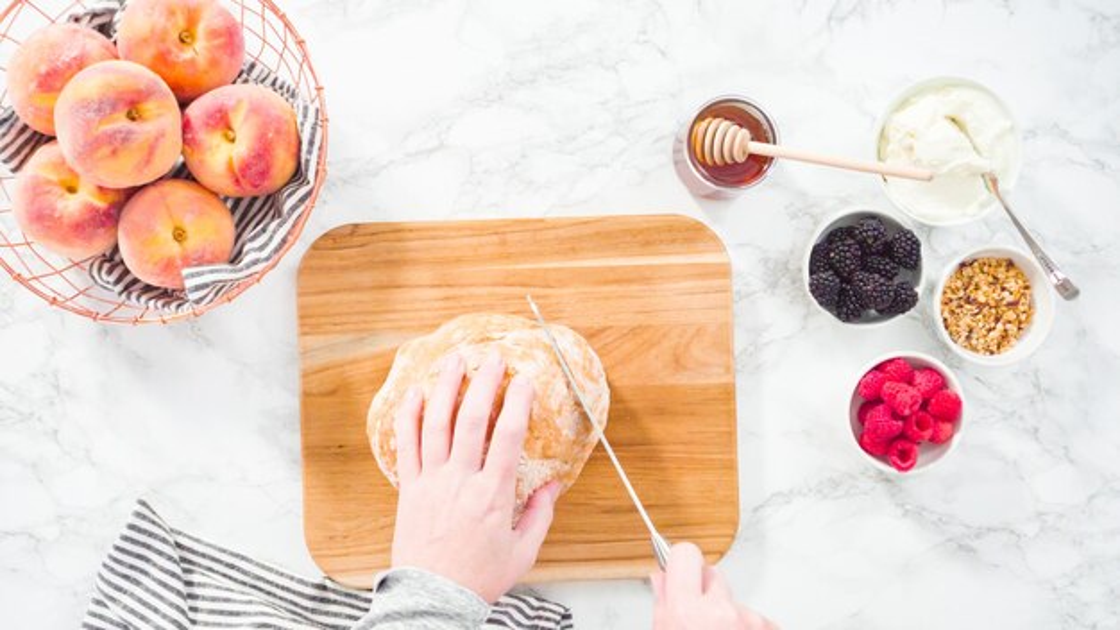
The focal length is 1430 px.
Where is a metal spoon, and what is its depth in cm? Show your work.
Location: (1018, 224)
Opposite edges: (950, 117), (1070, 297)
Size in the image = √((1070 - 950)² + (297 - 117)²) = 216 px
True size ≈ 14.1 cm
Distance from the camera = focal length × true size / size in the image = 1430 × 14.1 / 216 = 93.3 cm
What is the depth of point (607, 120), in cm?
97.8
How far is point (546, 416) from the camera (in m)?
0.878
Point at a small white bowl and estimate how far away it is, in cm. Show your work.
Location: (934, 86)
Opposite edges: (913, 85), (984, 217)
Size in the image = √((984 - 913)² + (217 - 85)²) = 150 px
True size ≈ 9.9 cm
Distance from the camera = focal length × true size / size in the image = 1430 × 9.9 / 150 = 94.4 cm
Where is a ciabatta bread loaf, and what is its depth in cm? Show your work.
Location: (519, 357)
Opposite edges: (389, 373), (607, 408)
Size in the image = √((607 - 389)² + (408 - 373)²) = 221 px
True size ≈ 13.9 cm
Distance from the camera = focal length × true size / size in the image = 1430 × 13.9 / 221 = 89.9 cm
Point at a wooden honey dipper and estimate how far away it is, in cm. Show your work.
Location: (741, 145)
Opposite edges: (693, 138), (933, 176)
Size in the image = √((933 - 693)² + (176 - 138)²) = 243 px
True size ≈ 15.7 cm
Distance from the camera = focal length × true size / size in the image = 1430 × 15.7 / 243 = 92.4 cm
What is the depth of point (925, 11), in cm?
98.8
